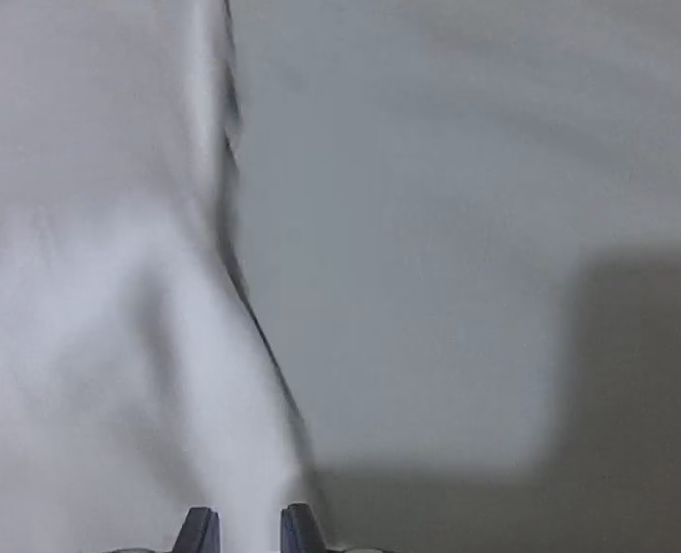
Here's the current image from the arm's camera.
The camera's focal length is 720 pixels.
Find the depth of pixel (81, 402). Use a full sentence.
Pixel (81, 402) has a depth from the camera of 222mm.

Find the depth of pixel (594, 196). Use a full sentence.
Pixel (594, 196) has a depth from the camera of 206mm.

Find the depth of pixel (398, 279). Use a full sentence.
Pixel (398, 279) has a depth from the camera of 216mm.

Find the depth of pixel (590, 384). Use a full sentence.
Pixel (590, 384) has a depth from the camera of 176mm.

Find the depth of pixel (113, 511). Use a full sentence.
Pixel (113, 511) has a depth from the camera of 194mm.

